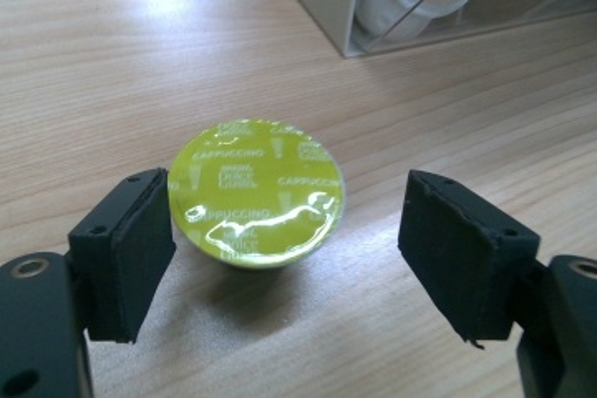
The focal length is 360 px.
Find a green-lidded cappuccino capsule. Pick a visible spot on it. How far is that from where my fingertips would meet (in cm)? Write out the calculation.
Where the fingertips would meet: pixel (295, 205), depth ≈ 11.2 cm
Green-lidded cappuccino capsule: pixel (257, 186), depth ≈ 10.7 cm
Ahead = object depth − fingertip depth = 10.7 − 11.2 = -0.5 cm
Right of the fingertips ≈ -1.2 cm
Down from the fingertips ≈ -0.6 cm
Distance = √(ahead² + right² + down²) = √((-0.5)² + (-1.2)² + (-0.6)²) = 1.4 cm
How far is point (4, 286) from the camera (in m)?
0.063
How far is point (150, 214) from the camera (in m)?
0.084
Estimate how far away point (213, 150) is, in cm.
11.4
